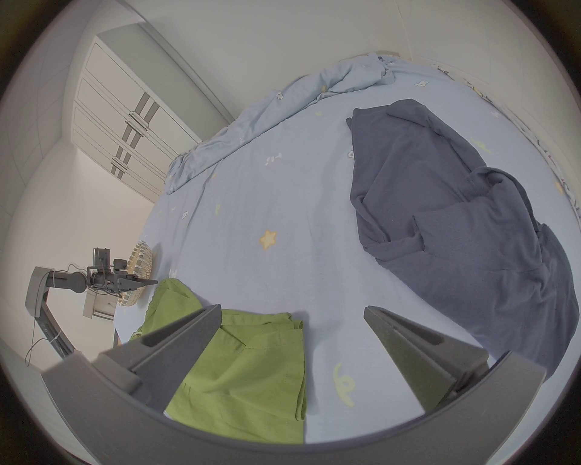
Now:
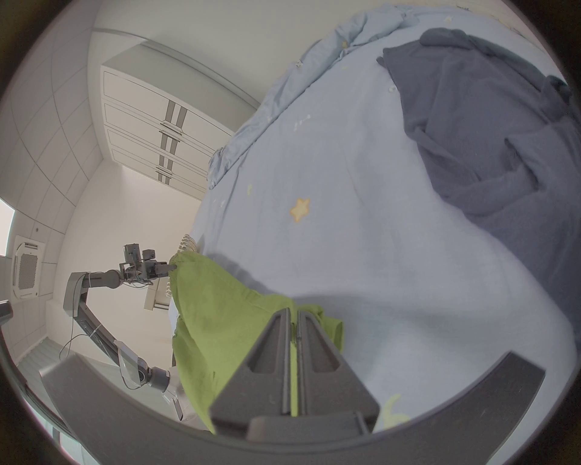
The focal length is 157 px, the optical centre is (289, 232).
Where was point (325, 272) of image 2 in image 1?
[288, 289]
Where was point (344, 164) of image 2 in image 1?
[304, 211]
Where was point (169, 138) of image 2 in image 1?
[133, 131]
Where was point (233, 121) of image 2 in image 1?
[202, 128]
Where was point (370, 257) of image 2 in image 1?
[317, 280]
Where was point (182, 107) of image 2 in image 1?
[154, 102]
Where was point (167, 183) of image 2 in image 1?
[119, 177]
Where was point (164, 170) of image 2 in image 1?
[119, 163]
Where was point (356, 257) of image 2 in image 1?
[309, 279]
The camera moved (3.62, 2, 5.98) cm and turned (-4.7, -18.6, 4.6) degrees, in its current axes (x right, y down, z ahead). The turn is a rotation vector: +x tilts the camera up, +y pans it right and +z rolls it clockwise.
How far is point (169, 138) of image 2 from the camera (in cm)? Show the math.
In image 1: (133, 131)
Lens distortion: too large to triangulate
Estimated depth ≈ 114.7 cm
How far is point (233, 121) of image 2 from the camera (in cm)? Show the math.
In image 1: (202, 128)
Lens distortion: too large to triangulate
Estimated depth ≈ 112.9 cm
